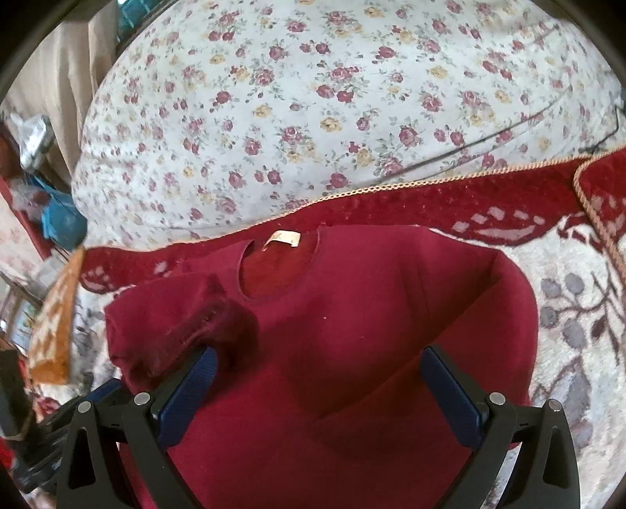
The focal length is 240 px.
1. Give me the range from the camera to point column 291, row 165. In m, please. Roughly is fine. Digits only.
0.31
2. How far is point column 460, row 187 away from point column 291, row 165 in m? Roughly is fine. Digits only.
0.23
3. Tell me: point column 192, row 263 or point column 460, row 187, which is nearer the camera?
point column 460, row 187
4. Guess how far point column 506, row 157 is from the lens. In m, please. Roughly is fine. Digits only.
0.22
